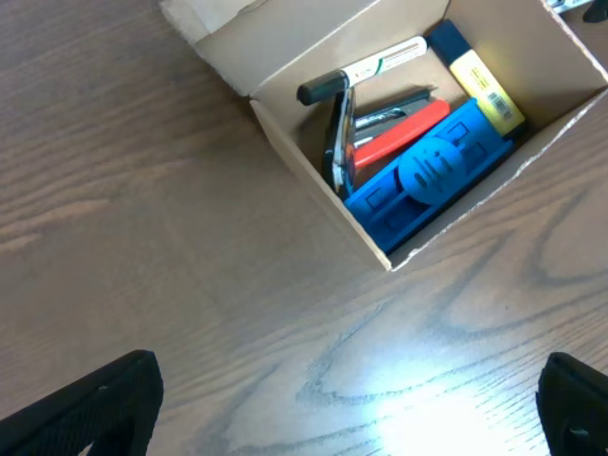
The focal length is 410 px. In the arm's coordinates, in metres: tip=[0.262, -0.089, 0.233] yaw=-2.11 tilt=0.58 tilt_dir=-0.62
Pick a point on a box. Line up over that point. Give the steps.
Box: pixel (294, 38)
Spot straight below the gripper: (328, 306)
Gap right in the image: about -0.026 m
Gap up in the image: about 0.172 m
Image right, in the arm's axes = (cos(yaw), sin(yaw)) = (cos(-2.11), sin(-2.11)) = (-0.513, -0.858)
Image up, in the arm's axes = (-sin(yaw), cos(yaw)) = (0.858, -0.513)
Move = gap right * image right + gap up * image up = -0.026 * (-0.513, -0.858) + 0.172 * (0.858, -0.513) = (0.161, -0.066) m
Goal = tip + move = (0.262, -0.089) + (0.161, -0.066) = (0.423, -0.155) m
Length of the move = sqrt(0.161^2 + (-0.066)^2) = 0.174 m
Lined up already (within 0.02 m)? 0.174 >= 0.02, so no
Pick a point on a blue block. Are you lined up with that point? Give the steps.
Blue block: pixel (403, 196)
Spot straight below the gripper: (328, 306)
Gap right in the image: about 0.056 m
Gap up in the image: about 0.087 m
Image right, in the arm's axes = (cos(yaw), sin(yaw)) = (cos(-2.11), sin(-2.11)) = (-0.513, -0.858)
Image up, in the arm's axes = (-sin(yaw), cos(yaw)) = (0.858, -0.513)
Move = gap right * image right + gap up * image up = 0.056 * (-0.513, -0.858) + 0.087 * (0.858, -0.513) = (0.046, -0.093) m
Goal = tip + move = (0.262, -0.089) + (0.046, -0.093) = (0.308, -0.182) m
Length of the move = sqrt(0.046^2 + (-0.093)^2) = 0.104 m
Lined up (within 0.02 m)? 0.104 >= 0.02, so no
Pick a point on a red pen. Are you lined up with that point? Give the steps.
Red pen: pixel (428, 115)
Spot straight below the gripper: (328, 306)
Gap right in the image: about 0.078 m
Gap up in the image: about 0.155 m
Image right, in the arm's axes = (cos(yaw), sin(yaw)) = (cos(-2.11), sin(-2.11)) = (-0.513, -0.858)
Image up, in the arm's axes = (-sin(yaw), cos(yaw)) = (0.858, -0.513)
Move = gap right * image right + gap up * image up = 0.078 * (-0.513, -0.858) + 0.155 * (0.858, -0.513) = (0.093, -0.146) m
Goal = tip + move = (0.262, -0.089) + (0.093, -0.146) = (0.355, -0.235) m
Length of the move = sqrt(0.093^2 + (-0.146)^2) = 0.173 m
Lined up (within 0.02 m)? 0.173 >= 0.02, so no
